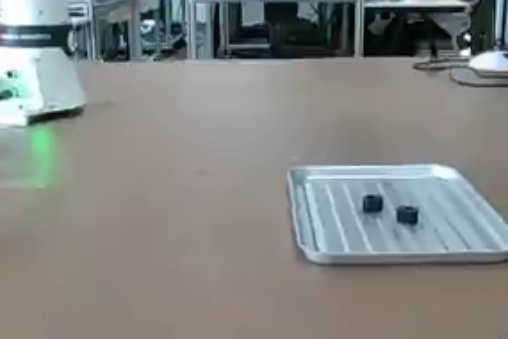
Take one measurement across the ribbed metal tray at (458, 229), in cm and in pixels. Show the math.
Actual size: about 20.2 cm
Edge pixels: (291, 214), (498, 214)
Size in the image = 498 - 291 = 207 px
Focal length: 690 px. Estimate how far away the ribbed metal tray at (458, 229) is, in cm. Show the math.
Distance = focal length * actual size / size in the image = 690 * 20.2 / 207 = 67.3 cm
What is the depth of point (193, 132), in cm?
105.5
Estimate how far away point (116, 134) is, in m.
1.046
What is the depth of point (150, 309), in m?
0.520
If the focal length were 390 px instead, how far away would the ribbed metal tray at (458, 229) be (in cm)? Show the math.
Distance = focal length * actual size / size in the image = 390 * 20.2 / 207 = 38.1 cm
